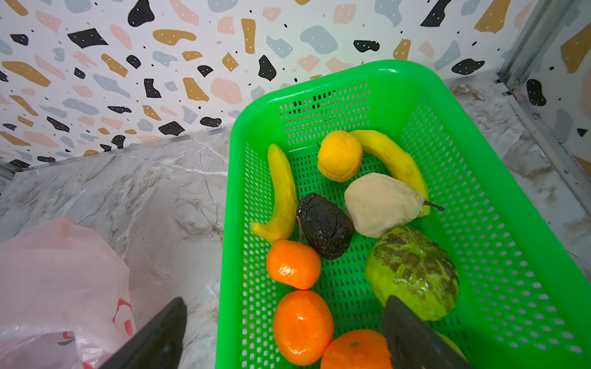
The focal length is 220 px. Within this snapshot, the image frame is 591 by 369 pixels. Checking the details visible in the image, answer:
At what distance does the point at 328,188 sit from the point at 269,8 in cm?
26.0

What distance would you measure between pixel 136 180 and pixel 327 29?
0.45 metres

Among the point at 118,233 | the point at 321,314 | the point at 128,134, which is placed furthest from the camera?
the point at 128,134

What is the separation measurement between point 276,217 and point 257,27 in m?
0.28

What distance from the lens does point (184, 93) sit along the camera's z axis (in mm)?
421

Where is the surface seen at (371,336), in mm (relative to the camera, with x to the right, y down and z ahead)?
(67, 127, 198)

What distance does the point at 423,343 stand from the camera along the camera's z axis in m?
0.07

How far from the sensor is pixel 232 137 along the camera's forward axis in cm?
29.2

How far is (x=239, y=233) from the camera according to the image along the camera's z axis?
22.6 cm

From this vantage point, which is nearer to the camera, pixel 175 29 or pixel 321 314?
pixel 321 314

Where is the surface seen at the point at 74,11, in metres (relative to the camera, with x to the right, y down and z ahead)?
(-0.324, -0.239, 0.302)

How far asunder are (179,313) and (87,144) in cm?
66.0

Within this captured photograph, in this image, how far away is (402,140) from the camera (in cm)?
32.5

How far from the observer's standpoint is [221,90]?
0.42m

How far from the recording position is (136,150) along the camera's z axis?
0.48 meters

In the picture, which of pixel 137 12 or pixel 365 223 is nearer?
pixel 365 223

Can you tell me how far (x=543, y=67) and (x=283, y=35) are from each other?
40.6 cm

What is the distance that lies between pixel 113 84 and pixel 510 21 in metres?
0.67

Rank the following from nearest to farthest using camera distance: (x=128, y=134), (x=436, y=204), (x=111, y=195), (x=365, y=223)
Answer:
1. (x=365, y=223)
2. (x=436, y=204)
3. (x=111, y=195)
4. (x=128, y=134)

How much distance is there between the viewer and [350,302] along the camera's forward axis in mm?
251

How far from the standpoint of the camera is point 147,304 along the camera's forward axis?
305mm

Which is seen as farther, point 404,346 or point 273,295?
point 273,295

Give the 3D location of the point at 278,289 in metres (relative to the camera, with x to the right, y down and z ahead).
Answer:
(-0.020, 0.114, 0.254)
